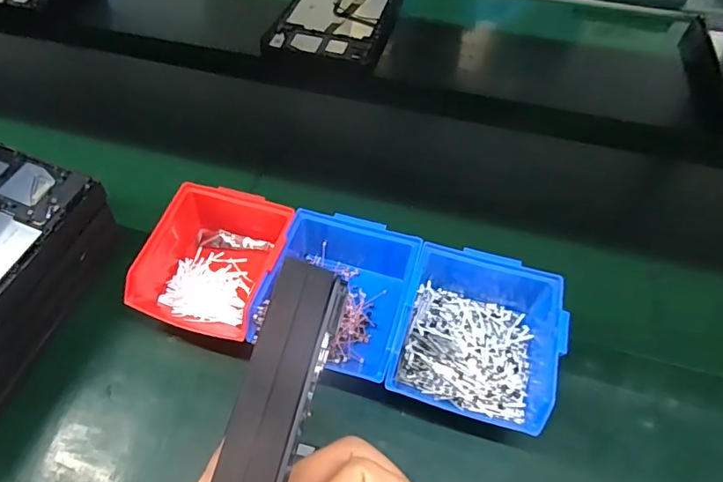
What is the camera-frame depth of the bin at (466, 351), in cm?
43.8
